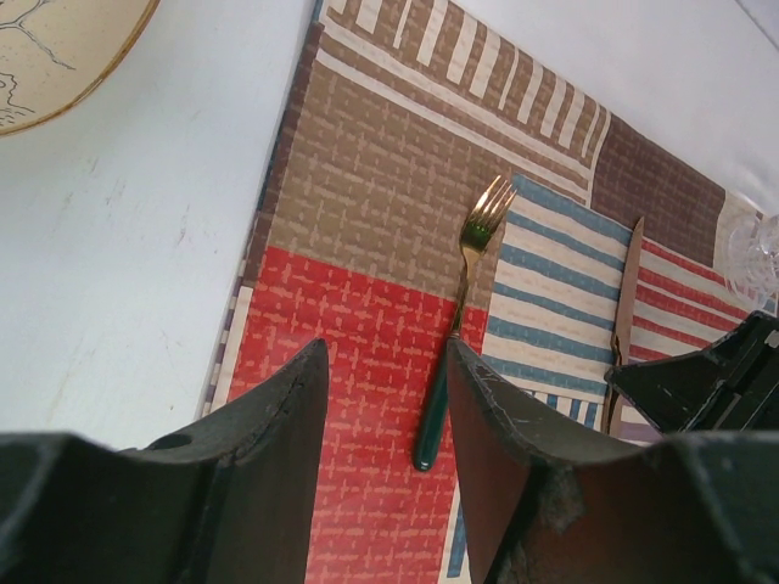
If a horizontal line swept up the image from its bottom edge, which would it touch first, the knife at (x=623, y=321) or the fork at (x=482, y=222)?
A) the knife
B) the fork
A) the knife
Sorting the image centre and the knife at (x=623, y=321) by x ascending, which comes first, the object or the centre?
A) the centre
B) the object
A) the centre
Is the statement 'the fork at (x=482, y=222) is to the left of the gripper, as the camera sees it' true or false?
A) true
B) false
B) false
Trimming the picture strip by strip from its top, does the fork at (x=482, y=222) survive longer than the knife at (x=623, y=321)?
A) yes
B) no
B) no
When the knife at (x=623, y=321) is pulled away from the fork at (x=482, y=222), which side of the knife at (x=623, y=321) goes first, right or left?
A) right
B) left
A) right
